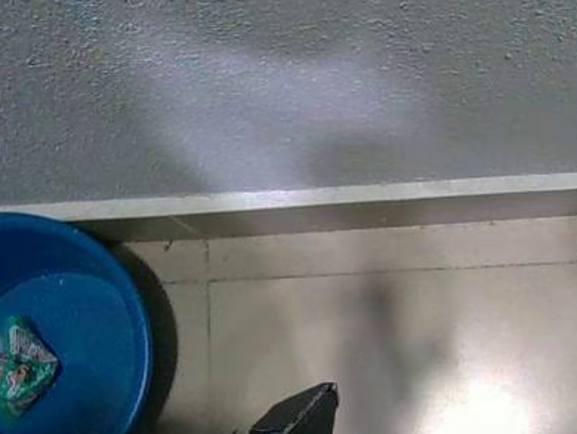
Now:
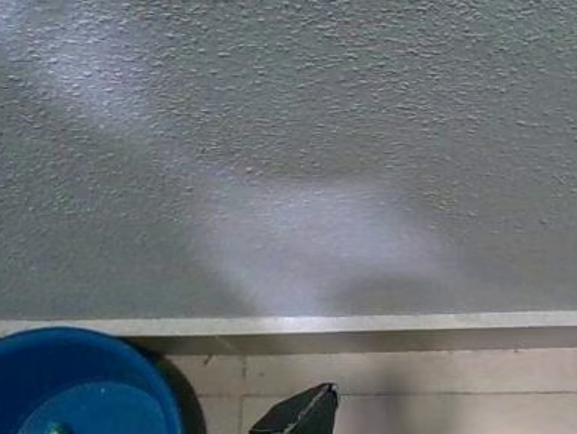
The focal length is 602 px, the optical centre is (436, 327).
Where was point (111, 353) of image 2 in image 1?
[66, 242]
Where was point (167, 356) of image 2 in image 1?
[126, 243]
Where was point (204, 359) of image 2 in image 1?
[165, 245]
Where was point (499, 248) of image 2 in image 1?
[462, 94]
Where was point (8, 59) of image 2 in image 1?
out of view
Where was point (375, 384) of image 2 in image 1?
[345, 263]
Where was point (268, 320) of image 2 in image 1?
[225, 197]
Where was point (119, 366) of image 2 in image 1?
[72, 254]
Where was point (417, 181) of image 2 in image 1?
[360, 4]
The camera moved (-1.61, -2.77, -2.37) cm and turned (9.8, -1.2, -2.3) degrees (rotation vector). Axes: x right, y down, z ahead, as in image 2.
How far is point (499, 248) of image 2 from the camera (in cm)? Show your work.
In image 1: (462, 94)
Lens distortion: small
Without the rotation = (462, 94) rotated by (-9.8, 1.2, 2.3) degrees = (480, 207)
Disparity in y = 207 − 248 = -41 px
Pixels from centre = 207 − 327 = -120 px
Depth = (focal length × move down − pixels from centre × move ahead) / disparity = (602 × (-2.77) − (-120) × (-2.37)) / (-41) = (-1667.54 − 284.4) / (-41) = -1951.94 / (-41) = 47.6 cm
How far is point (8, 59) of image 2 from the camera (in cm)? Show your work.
In image 1: out of view, so can't triangulate
Depth by eye ≈ 25.8 cm
